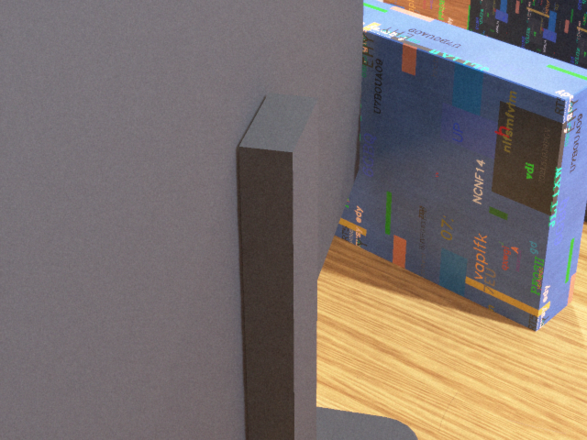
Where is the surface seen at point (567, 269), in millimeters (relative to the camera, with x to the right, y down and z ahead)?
(199, 36, 894)

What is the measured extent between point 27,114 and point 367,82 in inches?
23.27

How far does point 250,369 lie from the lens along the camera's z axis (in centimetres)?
62.6

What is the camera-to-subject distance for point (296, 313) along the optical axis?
60.8 centimetres

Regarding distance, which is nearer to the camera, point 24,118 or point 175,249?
point 24,118

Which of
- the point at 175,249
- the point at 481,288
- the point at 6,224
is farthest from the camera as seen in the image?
the point at 481,288

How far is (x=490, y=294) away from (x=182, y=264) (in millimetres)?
456

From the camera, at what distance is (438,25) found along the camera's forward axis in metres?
0.891

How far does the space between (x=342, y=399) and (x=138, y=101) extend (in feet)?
1.484

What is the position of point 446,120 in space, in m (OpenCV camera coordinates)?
(0.108, -0.070, 0.867)

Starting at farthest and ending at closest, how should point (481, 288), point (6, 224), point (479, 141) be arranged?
1. point (481, 288)
2. point (479, 141)
3. point (6, 224)

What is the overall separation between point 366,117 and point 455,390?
21.7cm

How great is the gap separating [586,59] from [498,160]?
0.520 ft

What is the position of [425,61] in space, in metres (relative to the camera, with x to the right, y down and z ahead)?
(0.092, -0.111, 0.858)

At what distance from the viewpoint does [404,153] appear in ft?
2.982

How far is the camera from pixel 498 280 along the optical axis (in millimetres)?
897

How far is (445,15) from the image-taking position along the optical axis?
5.213 feet

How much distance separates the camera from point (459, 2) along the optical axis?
1568 mm

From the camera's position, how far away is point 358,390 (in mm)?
839

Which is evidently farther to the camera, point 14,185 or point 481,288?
point 481,288

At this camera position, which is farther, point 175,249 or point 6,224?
point 175,249

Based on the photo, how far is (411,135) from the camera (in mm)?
896

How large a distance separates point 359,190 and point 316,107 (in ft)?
1.205
